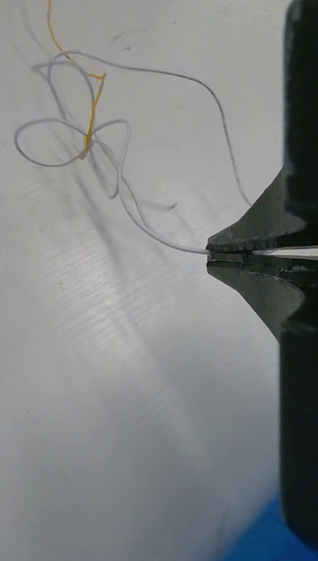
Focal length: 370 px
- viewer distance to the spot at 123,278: 24.9 centimetres
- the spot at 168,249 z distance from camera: 26.0 centimetres
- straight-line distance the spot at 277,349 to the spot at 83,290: 13.3 centimetres
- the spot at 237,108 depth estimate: 30.6 centimetres
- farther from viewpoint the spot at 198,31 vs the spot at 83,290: the spot at 198,31
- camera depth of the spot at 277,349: 24.9 centimetres
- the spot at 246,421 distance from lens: 23.3 centimetres
